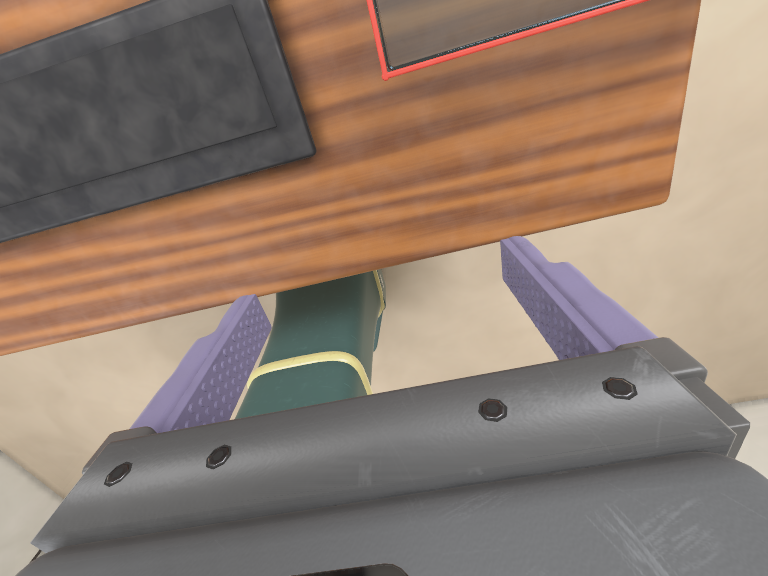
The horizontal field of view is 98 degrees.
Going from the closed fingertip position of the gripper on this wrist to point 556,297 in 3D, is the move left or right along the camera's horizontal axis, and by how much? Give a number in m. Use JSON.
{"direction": "right", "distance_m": 0.054}

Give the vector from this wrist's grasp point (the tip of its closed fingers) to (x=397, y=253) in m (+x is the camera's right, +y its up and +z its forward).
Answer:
(0.027, 0.061, 0.441)

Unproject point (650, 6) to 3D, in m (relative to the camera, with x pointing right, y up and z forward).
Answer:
(0.341, 0.360, 0.426)

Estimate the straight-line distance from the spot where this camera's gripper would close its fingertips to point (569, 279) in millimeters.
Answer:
77

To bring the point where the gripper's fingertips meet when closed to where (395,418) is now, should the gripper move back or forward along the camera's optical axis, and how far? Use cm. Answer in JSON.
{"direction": "back", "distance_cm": 9.3}

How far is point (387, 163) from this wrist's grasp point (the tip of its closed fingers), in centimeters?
41.4

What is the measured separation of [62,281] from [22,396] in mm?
1902

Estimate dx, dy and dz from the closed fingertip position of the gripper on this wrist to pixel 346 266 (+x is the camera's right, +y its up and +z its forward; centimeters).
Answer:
(-6.6, 3.8, 45.3)

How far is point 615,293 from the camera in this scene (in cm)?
149.2

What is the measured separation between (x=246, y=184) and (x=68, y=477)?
111.30 inches

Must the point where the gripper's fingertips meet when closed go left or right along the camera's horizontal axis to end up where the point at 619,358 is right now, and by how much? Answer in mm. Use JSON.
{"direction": "right", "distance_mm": 45}

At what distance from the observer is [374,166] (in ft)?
1.710

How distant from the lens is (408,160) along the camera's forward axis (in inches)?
20.35

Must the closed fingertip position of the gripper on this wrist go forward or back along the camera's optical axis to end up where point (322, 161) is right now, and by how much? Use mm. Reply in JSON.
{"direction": "forward", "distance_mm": 365}

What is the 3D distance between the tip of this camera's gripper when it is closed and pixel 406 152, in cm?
41.6

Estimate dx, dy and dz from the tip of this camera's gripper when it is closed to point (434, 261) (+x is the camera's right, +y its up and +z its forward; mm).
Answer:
(217, 112, 1261)

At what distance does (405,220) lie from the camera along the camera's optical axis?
56.4 cm

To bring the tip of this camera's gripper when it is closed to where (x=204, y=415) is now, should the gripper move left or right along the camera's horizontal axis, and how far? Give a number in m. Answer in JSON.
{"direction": "left", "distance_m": 0.053}

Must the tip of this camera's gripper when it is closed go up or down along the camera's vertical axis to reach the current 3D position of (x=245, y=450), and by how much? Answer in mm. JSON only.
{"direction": "down", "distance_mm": 31}

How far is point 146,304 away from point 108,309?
3.11 inches
